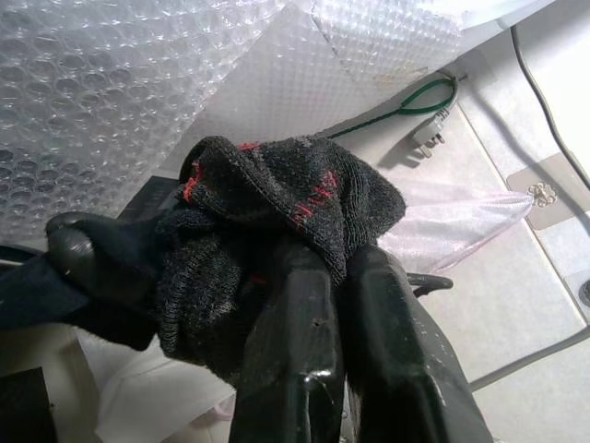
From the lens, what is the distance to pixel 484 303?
1.585 feet

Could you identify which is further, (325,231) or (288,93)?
(288,93)

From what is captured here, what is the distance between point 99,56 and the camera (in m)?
0.135

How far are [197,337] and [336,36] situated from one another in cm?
22.5

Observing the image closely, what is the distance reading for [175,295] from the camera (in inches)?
4.05

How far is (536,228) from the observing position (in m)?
0.472

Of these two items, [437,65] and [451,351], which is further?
[437,65]

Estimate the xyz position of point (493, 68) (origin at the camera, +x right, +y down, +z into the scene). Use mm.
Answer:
(256, -199, 491)

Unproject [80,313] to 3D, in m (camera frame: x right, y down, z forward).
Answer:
(-0.073, 0.031, 0.126)

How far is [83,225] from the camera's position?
11.8 cm

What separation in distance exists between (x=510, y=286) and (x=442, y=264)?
0.087m

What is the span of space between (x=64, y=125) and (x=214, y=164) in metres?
0.092

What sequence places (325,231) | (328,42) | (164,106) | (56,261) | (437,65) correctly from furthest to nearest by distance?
1. (437,65)
2. (328,42)
3. (164,106)
4. (56,261)
5. (325,231)

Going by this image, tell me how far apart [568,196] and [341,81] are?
0.347 meters

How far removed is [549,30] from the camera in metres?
0.471

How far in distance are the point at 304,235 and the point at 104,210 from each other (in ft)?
0.596

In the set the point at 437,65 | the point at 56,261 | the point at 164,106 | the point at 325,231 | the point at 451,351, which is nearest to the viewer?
the point at 451,351

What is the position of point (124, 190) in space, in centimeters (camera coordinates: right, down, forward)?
(-10.1, -1.7, 21.8)

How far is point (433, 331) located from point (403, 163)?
481 mm

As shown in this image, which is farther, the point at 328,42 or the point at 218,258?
the point at 328,42

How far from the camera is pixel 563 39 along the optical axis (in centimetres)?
46.7

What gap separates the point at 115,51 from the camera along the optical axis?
0.137m

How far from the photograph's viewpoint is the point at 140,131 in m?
0.180
